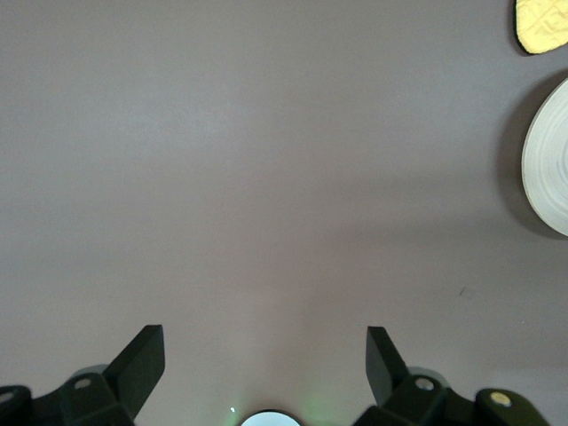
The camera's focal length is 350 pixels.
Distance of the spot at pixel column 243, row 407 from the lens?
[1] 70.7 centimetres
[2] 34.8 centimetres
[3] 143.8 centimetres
1
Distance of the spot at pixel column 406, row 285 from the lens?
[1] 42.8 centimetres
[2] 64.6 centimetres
2
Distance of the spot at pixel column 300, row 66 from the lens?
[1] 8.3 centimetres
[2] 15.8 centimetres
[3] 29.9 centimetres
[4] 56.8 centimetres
4
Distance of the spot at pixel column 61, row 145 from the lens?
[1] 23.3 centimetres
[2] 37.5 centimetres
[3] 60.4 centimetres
3
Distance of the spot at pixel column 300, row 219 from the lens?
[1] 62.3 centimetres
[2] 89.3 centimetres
1
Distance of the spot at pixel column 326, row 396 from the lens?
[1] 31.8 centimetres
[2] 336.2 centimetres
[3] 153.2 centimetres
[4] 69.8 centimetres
4
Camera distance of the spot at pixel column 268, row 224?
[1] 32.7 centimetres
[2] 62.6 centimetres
2
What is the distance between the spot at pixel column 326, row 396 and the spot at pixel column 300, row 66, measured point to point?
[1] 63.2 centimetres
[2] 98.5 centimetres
1
